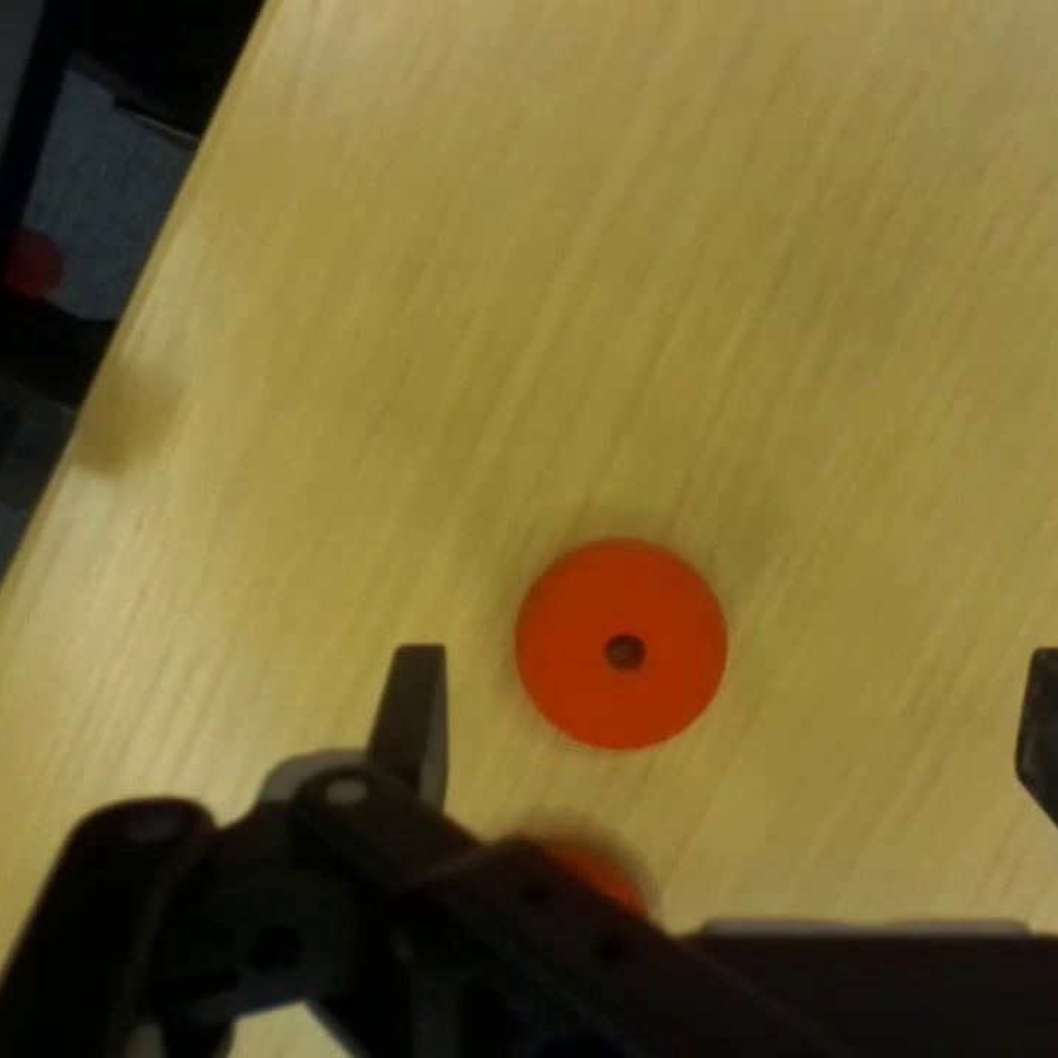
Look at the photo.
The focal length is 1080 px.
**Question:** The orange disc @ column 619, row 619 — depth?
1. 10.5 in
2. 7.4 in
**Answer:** 2

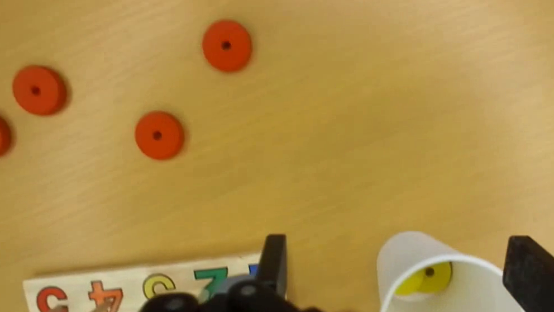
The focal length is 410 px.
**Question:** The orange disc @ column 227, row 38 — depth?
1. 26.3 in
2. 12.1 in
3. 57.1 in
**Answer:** 2

